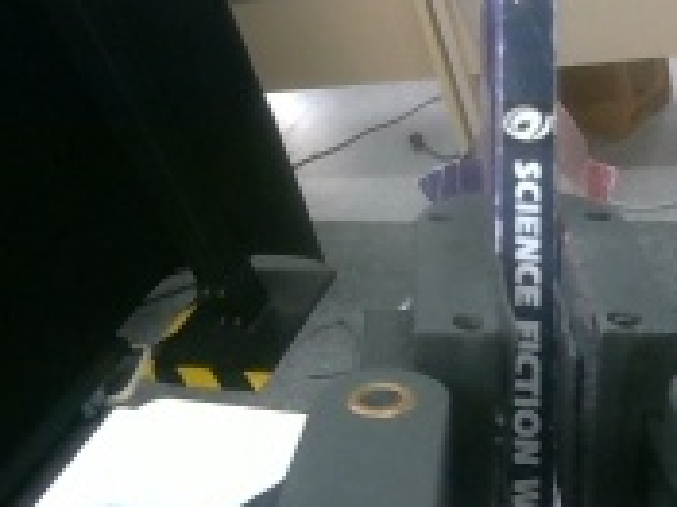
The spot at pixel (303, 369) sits 64 inches from the camera.
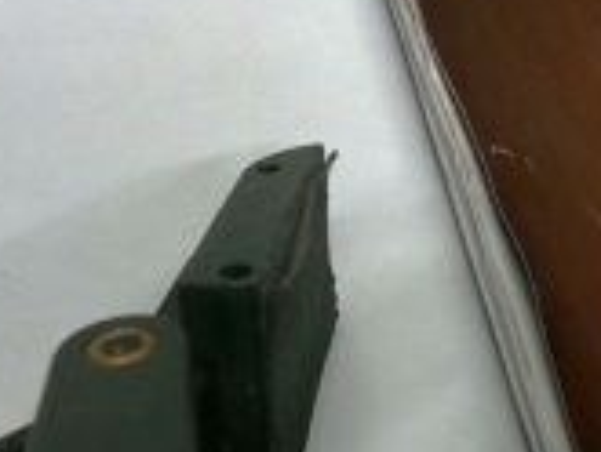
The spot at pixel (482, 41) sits 5 inches from the camera.
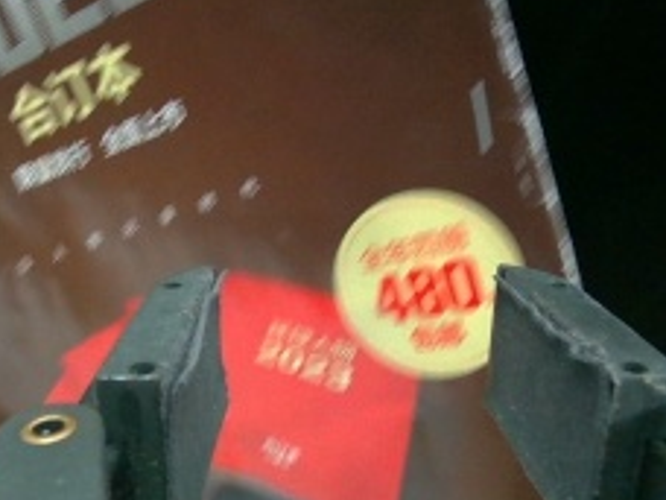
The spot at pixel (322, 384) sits 7 inches from the camera.
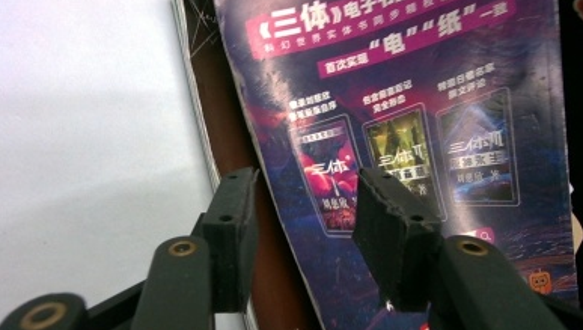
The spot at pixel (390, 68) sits 7 inches from the camera.
